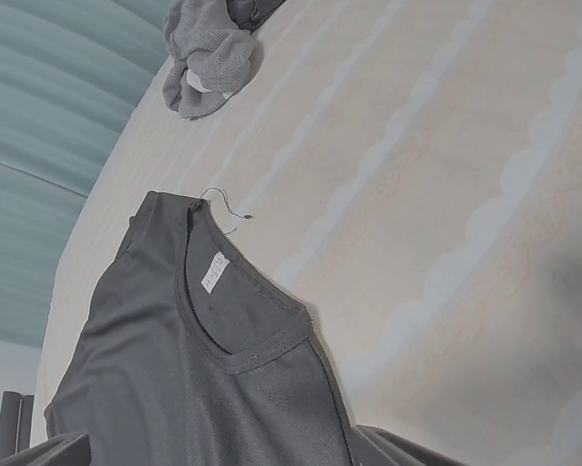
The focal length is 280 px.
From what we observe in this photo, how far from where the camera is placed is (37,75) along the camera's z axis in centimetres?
96.3

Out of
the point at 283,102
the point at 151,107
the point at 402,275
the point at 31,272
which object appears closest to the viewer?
the point at 402,275

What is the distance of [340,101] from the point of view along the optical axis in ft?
0.721

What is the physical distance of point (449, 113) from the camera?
156mm

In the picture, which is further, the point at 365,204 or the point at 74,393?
the point at 74,393

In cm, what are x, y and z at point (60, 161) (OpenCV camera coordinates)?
(-119.0, -44.9, 121.0)

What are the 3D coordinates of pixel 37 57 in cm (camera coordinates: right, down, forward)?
(-109.9, -92.5, 92.5)

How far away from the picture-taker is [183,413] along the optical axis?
17.7 cm

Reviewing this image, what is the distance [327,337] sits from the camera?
0.147 m

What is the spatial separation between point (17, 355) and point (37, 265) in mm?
1003

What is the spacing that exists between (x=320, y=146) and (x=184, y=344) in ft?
0.609

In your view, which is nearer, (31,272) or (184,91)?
(184,91)

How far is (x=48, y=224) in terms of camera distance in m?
1.327

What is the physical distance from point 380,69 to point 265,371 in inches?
8.72

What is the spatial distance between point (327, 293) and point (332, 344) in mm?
29

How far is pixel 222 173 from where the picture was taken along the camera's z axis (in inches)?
11.43

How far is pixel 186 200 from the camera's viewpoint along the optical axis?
0.997 ft

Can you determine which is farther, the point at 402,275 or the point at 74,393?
the point at 74,393

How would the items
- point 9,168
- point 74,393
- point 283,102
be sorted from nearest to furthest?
point 283,102 → point 74,393 → point 9,168

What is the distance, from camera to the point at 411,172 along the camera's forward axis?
0.519 feet

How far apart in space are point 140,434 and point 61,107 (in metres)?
1.576

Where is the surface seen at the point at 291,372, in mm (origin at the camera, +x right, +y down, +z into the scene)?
(3, 73, 143)

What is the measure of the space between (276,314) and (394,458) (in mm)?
114
